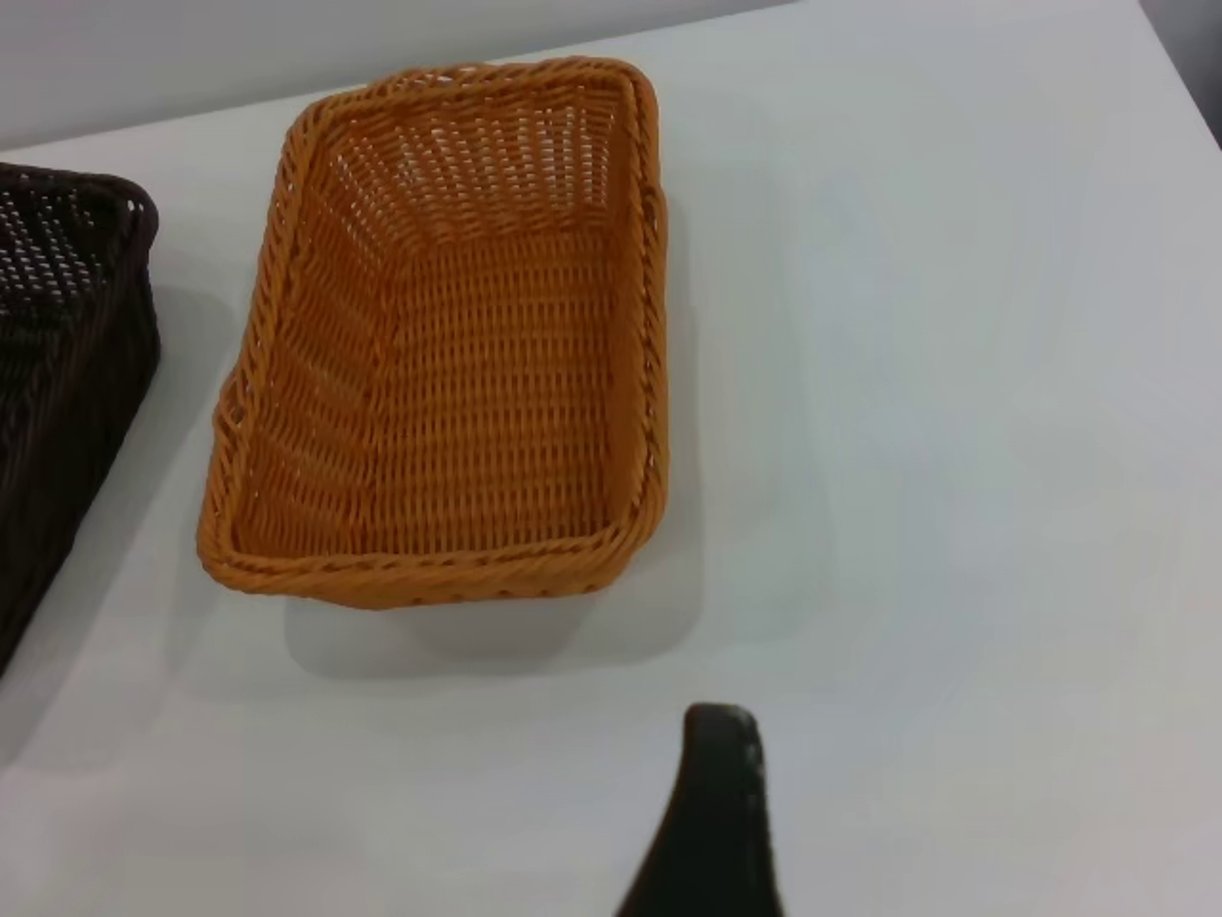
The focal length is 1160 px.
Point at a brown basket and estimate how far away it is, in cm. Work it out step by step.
Pixel: (443, 405)
Edges: (247, 335), (663, 331)
Apparent size = √((663 - 247)² + (335 - 331)²) = 416 px
Physical size ≈ 19.7 cm
Distance = focal length · physical size / apparent size = 1160 · 19.7 / 416 = 54.9 cm
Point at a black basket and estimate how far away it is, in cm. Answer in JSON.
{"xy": [79, 323], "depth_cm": 57.7}
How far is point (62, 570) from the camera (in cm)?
58.9
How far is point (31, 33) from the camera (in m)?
0.77
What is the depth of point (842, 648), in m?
0.50
